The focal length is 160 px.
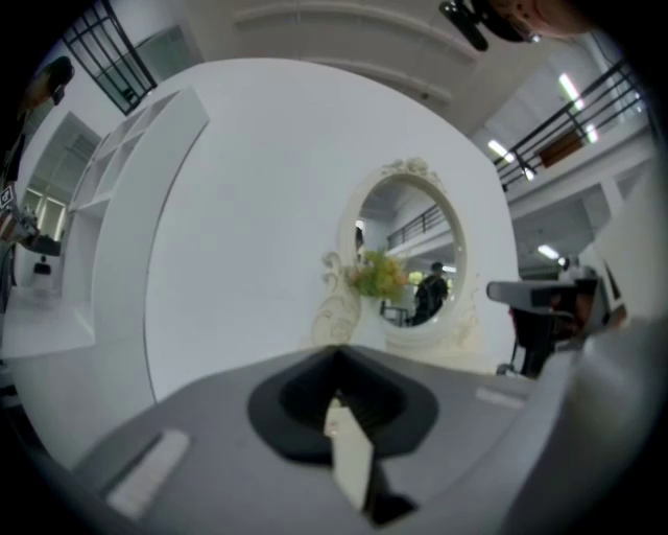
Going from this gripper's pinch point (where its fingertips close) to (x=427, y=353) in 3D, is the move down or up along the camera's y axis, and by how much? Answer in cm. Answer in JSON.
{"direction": "down", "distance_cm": 24.5}

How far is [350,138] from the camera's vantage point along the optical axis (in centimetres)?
58.0

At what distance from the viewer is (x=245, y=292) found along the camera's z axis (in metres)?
0.467

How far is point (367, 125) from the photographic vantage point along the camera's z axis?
604 mm

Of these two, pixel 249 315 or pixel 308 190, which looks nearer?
pixel 249 315

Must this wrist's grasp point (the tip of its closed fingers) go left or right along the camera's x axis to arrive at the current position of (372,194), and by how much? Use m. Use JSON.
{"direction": "right", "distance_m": 0.126}

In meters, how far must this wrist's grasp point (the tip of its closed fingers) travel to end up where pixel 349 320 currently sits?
0.346

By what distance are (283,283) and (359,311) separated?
0.250 m

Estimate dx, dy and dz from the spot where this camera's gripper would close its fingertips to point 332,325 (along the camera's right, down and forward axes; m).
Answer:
(-0.016, 0.113, 0.325)

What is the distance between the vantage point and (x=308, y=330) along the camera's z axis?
468 millimetres

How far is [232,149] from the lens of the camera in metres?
0.525

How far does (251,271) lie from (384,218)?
19.83 inches

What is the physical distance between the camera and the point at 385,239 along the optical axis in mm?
547

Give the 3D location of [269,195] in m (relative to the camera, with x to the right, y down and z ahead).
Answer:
(-0.235, -0.258, 0.513)

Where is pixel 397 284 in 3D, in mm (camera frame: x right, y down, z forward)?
(145, 40, 354)

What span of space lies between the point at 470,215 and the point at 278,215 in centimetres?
81.4

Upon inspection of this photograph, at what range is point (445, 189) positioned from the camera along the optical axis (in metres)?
0.538

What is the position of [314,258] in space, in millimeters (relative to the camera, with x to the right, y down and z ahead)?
(-66, -29, 500)

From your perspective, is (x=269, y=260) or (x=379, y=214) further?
(x=379, y=214)

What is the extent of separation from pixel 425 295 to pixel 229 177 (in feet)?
2.924

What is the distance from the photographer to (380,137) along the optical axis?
0.599 m

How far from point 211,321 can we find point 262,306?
0.202 metres

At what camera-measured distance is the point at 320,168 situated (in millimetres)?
545

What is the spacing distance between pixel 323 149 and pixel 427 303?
0.735m

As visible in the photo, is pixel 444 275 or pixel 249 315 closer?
pixel 249 315
